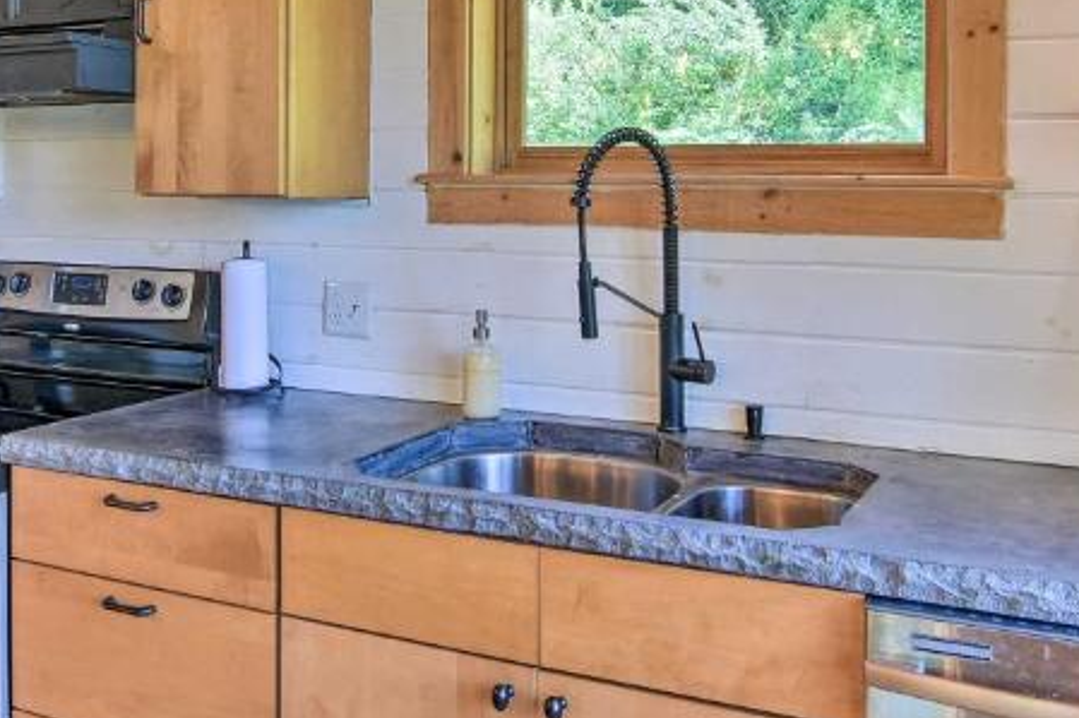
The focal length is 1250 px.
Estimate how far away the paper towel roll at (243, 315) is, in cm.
260.4
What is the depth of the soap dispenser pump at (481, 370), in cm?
234.4
